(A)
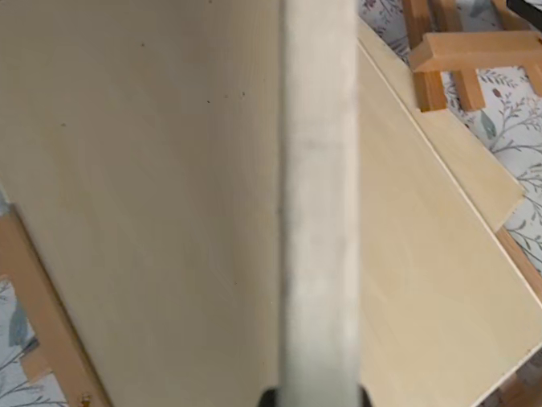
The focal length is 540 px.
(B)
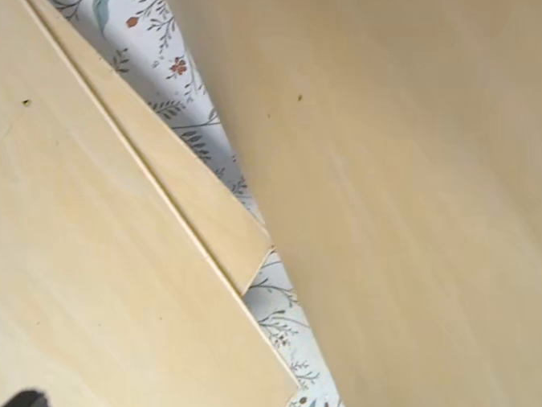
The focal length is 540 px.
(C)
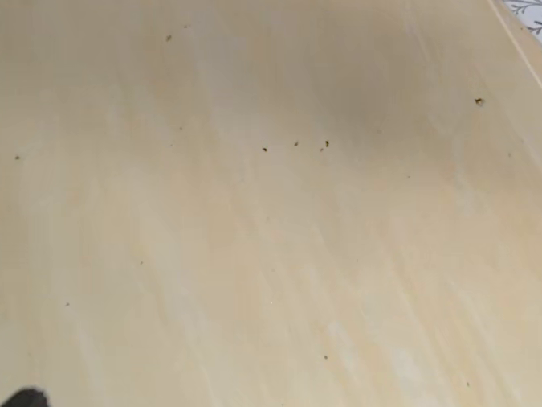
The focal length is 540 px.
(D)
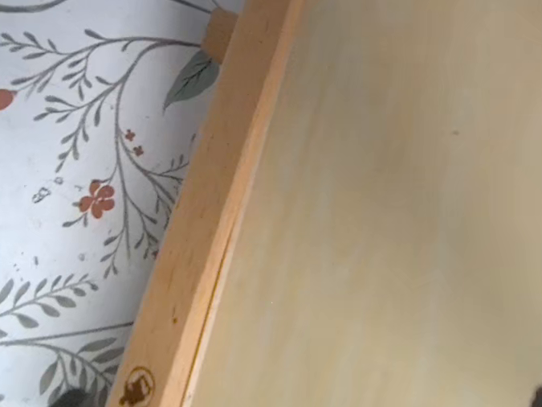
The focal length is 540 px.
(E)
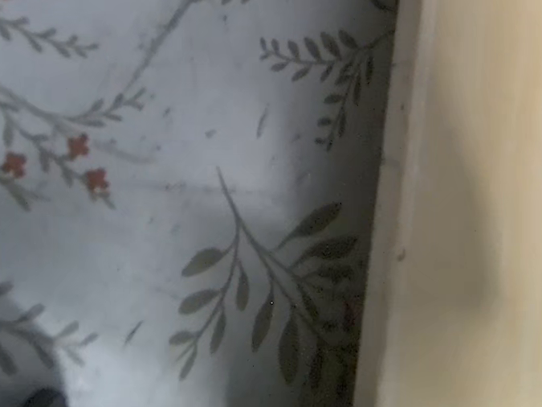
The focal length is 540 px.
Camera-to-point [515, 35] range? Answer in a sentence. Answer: I'd estimate 11.0 centimeters.
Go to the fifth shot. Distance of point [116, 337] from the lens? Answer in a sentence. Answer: It's about 11.0 centimeters away.
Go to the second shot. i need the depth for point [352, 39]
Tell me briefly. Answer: About 20.6 centimeters from the camera.
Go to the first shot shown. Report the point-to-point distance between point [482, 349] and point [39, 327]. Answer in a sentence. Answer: I get 31.7 centimeters.
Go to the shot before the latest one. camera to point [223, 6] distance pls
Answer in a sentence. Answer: I'd estimate 23.5 centimeters.
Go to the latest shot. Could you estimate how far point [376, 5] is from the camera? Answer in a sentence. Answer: That's 12.1 centimeters.
